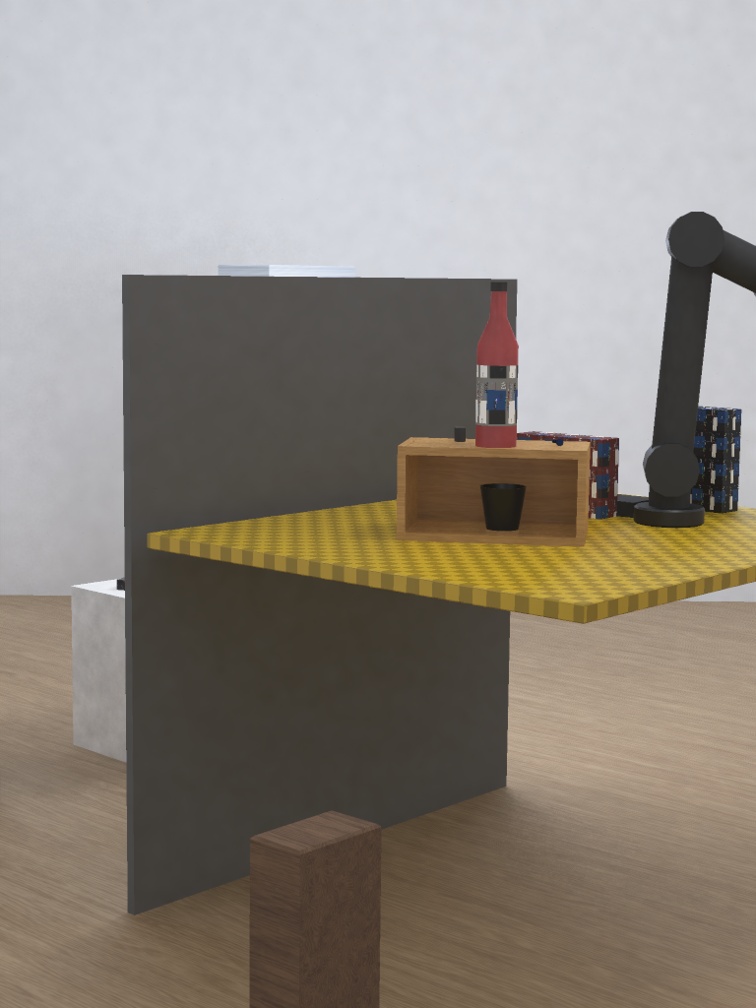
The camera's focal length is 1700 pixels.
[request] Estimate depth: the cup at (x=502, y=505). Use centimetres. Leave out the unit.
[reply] 316
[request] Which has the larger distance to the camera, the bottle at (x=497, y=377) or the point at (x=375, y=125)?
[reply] point at (x=375, y=125)
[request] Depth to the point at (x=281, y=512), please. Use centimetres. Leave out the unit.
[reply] 352
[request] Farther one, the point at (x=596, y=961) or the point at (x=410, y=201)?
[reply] point at (x=410, y=201)
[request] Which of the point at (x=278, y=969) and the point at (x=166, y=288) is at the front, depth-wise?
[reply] point at (x=278, y=969)
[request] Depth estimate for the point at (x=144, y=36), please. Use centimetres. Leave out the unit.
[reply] 636
